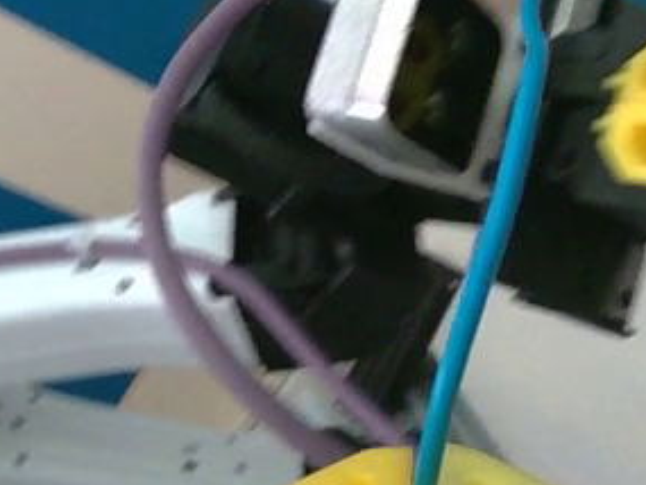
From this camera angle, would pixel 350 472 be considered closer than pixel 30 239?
Yes

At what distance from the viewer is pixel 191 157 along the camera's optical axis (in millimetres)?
299

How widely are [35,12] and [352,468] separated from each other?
2.136ft

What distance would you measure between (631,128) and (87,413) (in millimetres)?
359

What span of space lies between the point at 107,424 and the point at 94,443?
1.4cm

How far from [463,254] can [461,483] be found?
639 mm

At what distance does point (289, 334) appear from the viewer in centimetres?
34.1

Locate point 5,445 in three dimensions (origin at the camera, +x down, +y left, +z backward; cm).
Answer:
(9.6, 15.0, -45.0)

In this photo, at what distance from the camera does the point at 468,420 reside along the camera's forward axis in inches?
25.26

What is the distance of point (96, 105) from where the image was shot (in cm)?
71.3

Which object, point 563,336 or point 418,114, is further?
point 563,336

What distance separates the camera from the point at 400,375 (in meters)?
0.66

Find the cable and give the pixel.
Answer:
[474, 291]

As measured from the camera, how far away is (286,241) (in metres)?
0.34

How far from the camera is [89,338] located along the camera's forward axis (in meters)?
0.36

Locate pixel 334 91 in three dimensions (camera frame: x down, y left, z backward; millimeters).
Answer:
(-34, -3, -197)

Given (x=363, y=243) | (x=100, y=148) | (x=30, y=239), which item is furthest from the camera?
(x=100, y=148)

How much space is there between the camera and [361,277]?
1.065 feet
